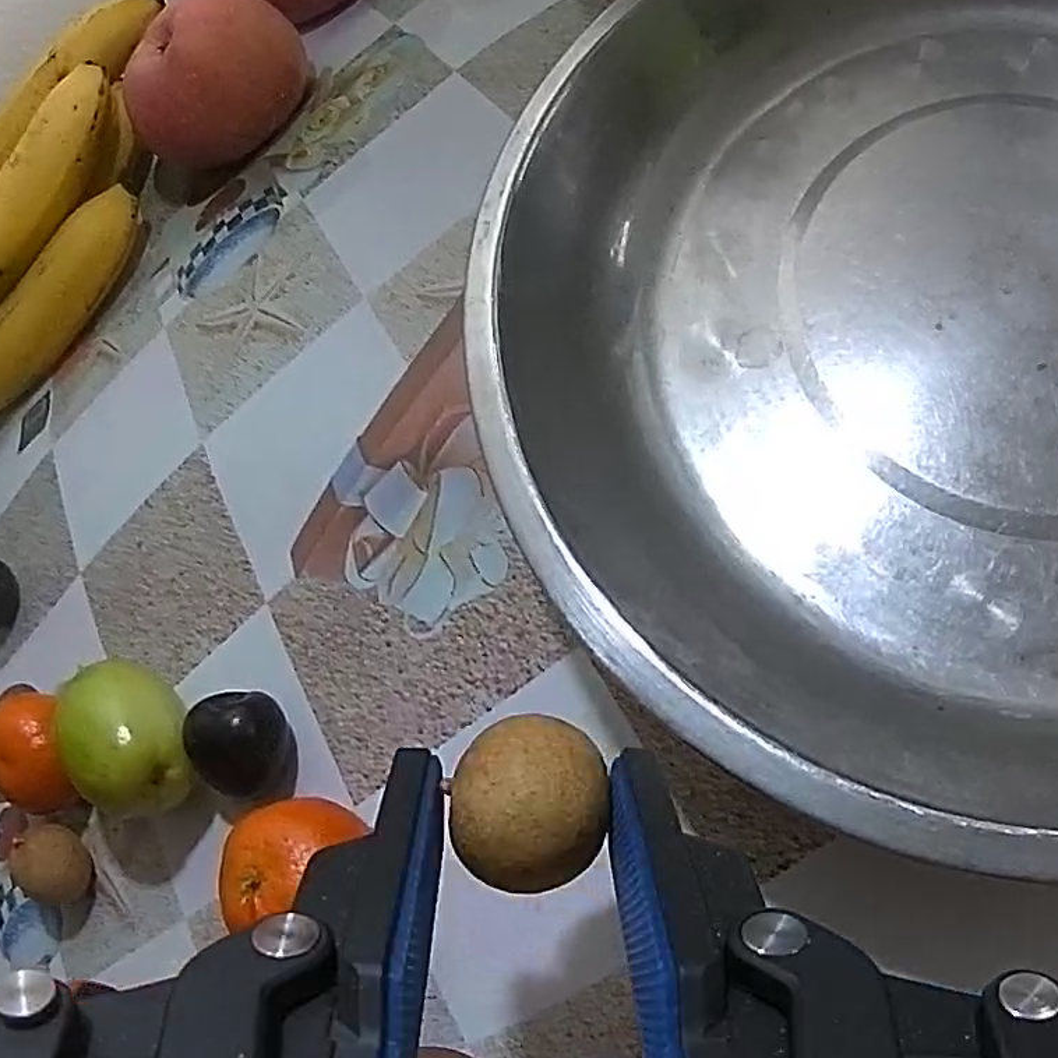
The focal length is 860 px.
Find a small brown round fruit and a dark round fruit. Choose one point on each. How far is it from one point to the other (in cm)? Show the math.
Small brown round fruit: at (531, 794), depth ≈ 10.9 cm
Dark round fruit: at (236, 732), depth ≈ 18.5 cm
Difference across the image ≈ 6.6 cm
Depth difference = 18.5 - 10.9 = 7.6 cm
Total distance = √(difference across the image² + depth difference²) = √(6.6² + 7.6²) = 10.1 cm
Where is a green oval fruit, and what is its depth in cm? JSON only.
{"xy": [119, 719], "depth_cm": 18.8}
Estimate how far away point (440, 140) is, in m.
0.238
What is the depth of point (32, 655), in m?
0.262
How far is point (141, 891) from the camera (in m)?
0.211
